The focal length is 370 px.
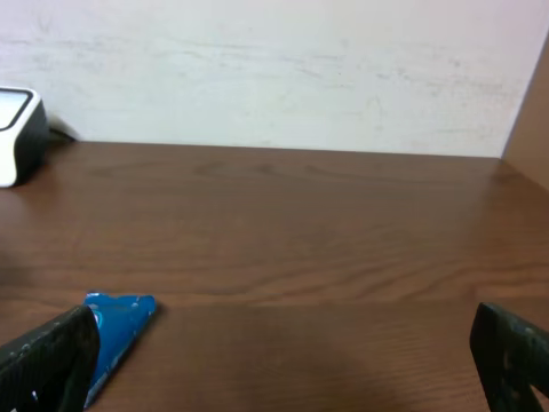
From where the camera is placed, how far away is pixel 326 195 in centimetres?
50.1

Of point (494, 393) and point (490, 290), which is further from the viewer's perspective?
point (490, 290)

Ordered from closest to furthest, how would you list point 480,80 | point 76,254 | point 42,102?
1. point 76,254
2. point 42,102
3. point 480,80

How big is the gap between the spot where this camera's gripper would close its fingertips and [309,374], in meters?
0.19

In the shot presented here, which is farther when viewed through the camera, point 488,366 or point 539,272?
point 539,272

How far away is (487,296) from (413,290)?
0.07 metres

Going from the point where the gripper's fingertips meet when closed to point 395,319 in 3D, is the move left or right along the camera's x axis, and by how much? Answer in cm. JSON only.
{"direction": "right", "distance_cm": 10.3}

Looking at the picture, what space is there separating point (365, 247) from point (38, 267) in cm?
32.2

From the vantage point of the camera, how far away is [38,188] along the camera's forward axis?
1.473 feet

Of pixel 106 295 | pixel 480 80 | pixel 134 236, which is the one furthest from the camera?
pixel 480 80

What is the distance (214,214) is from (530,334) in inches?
15.03

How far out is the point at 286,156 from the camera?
0.60 meters

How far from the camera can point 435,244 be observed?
1.397 feet

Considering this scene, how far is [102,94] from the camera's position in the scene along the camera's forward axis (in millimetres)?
541

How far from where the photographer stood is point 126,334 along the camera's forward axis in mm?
259

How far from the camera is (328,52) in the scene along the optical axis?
556 mm

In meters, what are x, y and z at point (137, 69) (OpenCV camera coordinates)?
(-0.196, -0.196, 0.531)

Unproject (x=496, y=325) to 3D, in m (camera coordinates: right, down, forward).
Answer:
(0.052, 0.028, 0.085)

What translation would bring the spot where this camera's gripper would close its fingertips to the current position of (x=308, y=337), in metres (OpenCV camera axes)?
(0.026, 0.070, 0.200)

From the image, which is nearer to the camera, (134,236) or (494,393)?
(494,393)

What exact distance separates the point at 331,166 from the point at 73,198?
361mm

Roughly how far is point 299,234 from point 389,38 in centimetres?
35.1

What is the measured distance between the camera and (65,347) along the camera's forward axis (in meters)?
0.08

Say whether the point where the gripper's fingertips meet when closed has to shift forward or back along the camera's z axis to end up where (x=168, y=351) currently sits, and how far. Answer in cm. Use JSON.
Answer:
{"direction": "forward", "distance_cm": 17.7}

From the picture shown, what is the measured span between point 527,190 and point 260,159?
428 mm

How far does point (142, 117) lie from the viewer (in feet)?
1.86

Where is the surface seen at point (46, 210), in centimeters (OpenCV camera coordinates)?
(-25.2, 0.4, 41.1)
